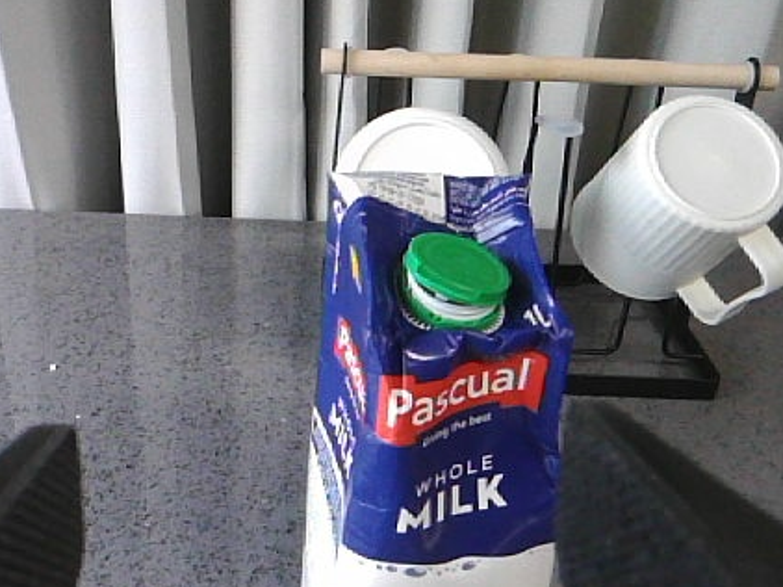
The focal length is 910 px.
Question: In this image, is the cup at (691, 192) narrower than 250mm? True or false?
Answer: true

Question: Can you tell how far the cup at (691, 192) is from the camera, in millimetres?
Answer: That's 436mm.

